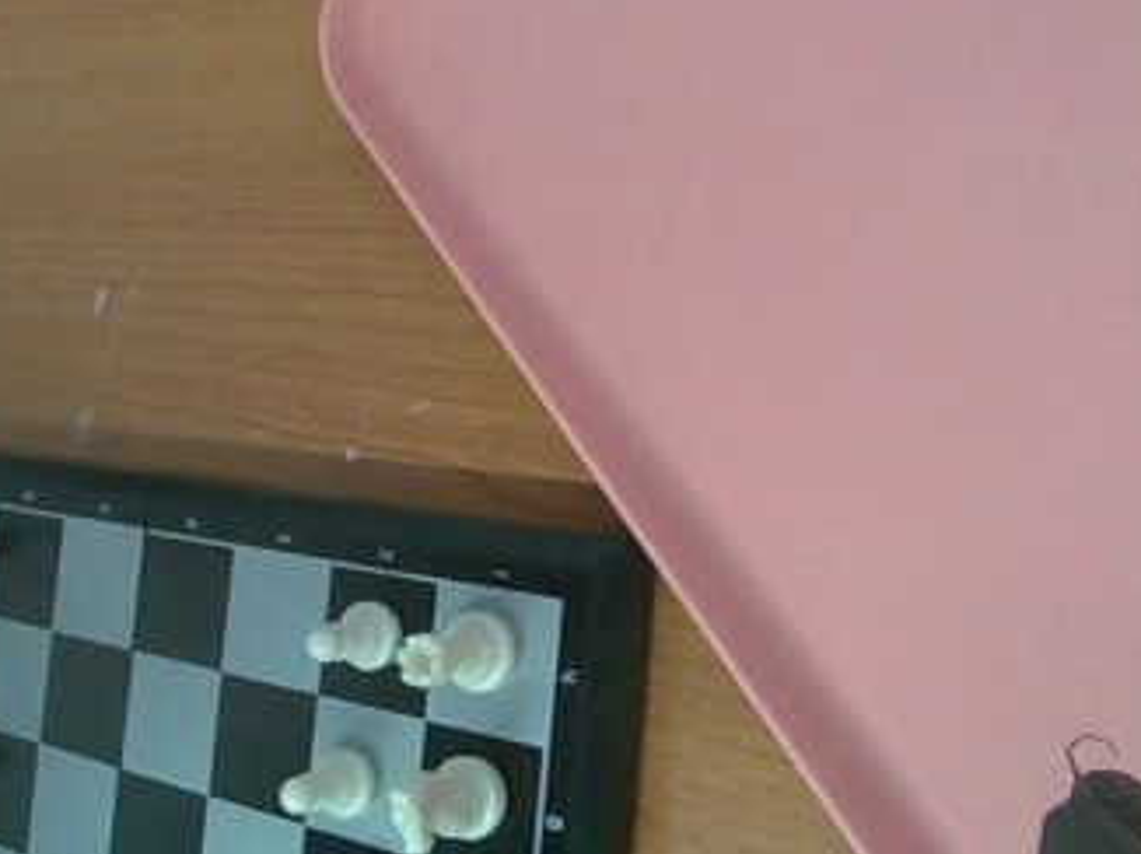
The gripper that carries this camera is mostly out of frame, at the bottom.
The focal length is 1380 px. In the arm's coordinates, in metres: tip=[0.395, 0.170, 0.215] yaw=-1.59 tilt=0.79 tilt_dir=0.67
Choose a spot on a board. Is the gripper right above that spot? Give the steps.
Board: pixel (127, 715)
Spot straight below the gripper: (1043, 645)
Gap right in the picture ≈ -0.228 m
Gap up in the picture ≈ -0.028 m
Picture right, in the arm's axes = (cos(yaw), sin(yaw)) = (cos(-1.59), sin(-1.59)) = (-0.019, -1.000)
Picture up, in the arm's axes = (-sin(yaw), cos(yaw)) = (1.000, -0.019)
Move = gap right × picture right + gap up × picture up = -0.228 × (-0.019, -1.000) + (-0.028) × (1.000, -0.019) = (-0.024, 0.229) m
Target = tip + move = (0.395, 0.170) + (-0.024, 0.229) = (0.371, 0.399) m
Distance to move = √((-0.024)² + 0.229²) = 0.230 m
Lined up (within 0.02 m)? 0.230 ≥ 0.02, so no
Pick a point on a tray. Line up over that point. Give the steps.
Tray: pixel (960, 54)
Spot straight below the gripper: (1043, 645)
Gap right in the picture ≈ -0.010 m
Gap up in the picture ≈ 0.119 m
Picture right, in the arm's axes = (cos(yaw), sin(yaw)) = (cos(-1.59), sin(-1.59)) = (-0.019, -1.000)
Picture up, in the arm's axes = (-sin(yaw), cos(yaw)) = (1.000, -0.019)
Move = gap right × picture right + gap up × picture up = -0.010 × (-0.019, -1.000) + 0.119 × (1.000, -0.019) = (0.119, 0.008) m
Target = tip + move = (0.395, 0.170) + (0.119, 0.008) = (0.514, 0.178) m
Distance to move = √(0.119² + 0.008²) = 0.119 m
Lined up already (within 0.02 m)? 0.119 ≥ 0.02, so no
